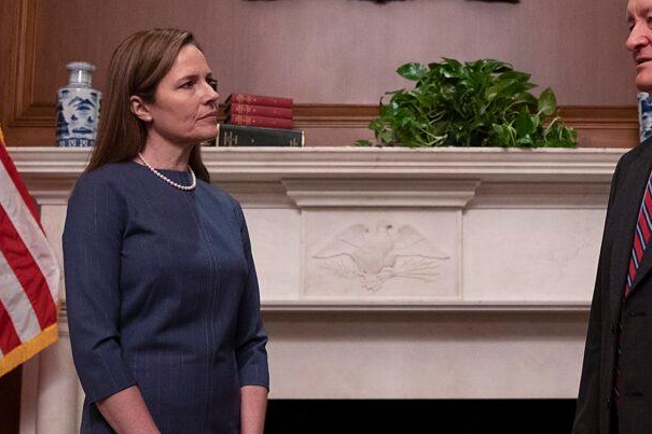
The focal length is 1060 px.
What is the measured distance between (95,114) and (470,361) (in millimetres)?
1381

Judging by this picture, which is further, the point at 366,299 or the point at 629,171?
the point at 366,299

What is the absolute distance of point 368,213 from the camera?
3235 mm

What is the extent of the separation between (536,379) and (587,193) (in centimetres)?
60

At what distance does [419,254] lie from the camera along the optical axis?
3215 millimetres

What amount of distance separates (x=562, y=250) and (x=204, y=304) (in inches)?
63.8

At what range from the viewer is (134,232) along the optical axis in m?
1.91

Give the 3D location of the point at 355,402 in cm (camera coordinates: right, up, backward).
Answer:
(10, -61, -349)

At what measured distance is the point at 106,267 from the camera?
1858 millimetres

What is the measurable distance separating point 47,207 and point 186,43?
4.81 ft

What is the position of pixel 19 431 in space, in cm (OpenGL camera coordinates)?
(-95, -67, -341)

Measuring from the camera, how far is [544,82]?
11.7ft

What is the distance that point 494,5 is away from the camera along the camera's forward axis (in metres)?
3.61

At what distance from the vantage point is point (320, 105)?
359cm

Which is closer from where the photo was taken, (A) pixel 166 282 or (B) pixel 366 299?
(A) pixel 166 282

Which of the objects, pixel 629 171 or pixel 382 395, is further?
pixel 382 395

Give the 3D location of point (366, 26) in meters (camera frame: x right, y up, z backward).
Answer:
(0.14, 0.65, -3.63)

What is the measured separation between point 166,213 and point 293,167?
127 centimetres

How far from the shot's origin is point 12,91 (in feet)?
11.9

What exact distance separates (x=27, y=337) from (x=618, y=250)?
75.7 inches

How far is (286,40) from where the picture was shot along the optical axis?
364cm
